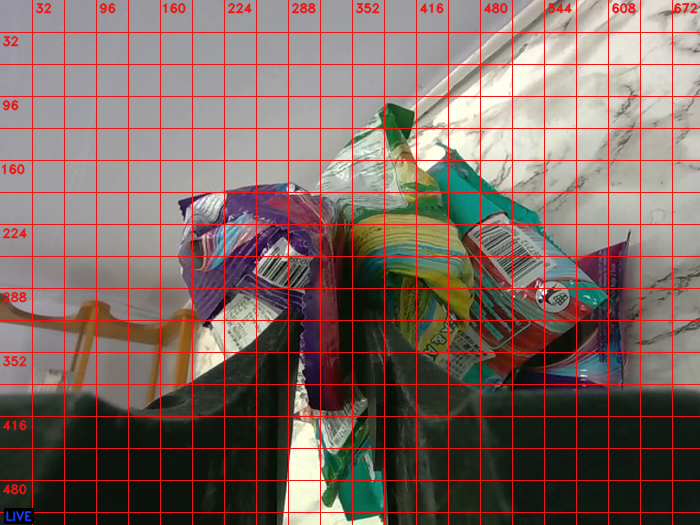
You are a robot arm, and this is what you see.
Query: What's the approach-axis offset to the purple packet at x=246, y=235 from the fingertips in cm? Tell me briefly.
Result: I'd say 1.5 centimetres.
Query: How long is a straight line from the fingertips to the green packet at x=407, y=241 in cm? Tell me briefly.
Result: It measures 3.7 centimetres.
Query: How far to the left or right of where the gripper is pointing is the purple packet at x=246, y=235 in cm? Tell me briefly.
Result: About 2.7 centimetres left.
